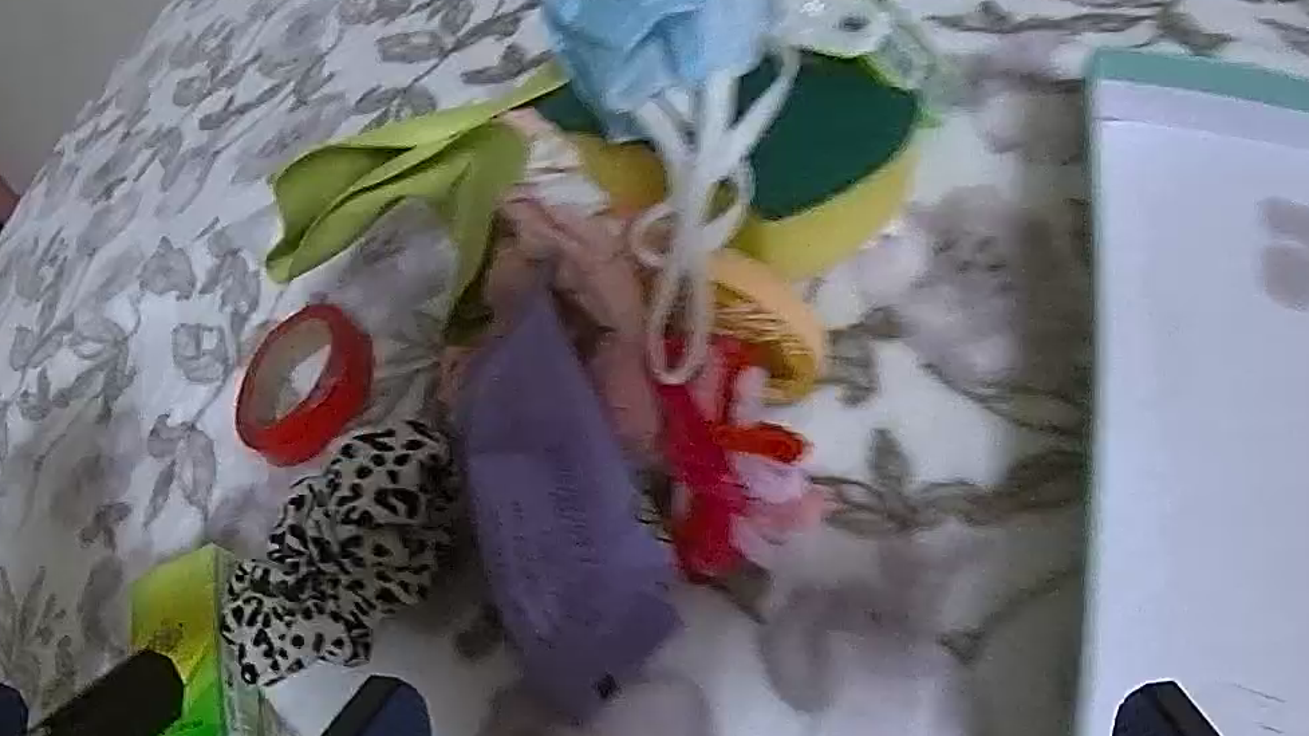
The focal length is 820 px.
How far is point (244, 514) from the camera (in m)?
0.243
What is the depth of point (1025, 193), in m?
0.239
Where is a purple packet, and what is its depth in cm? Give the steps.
Pixel: (574, 565)
Edge pixels: (478, 541), (630, 473)
Size in pixels = √((630 − 478)² + (541 − 473)²) = 167 px
Actual size ≈ 3.7 cm
Depth = focal length × actual size / size in pixels = 820 × 3.7 / 167 = 18.2 cm
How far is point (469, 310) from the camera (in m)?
0.216
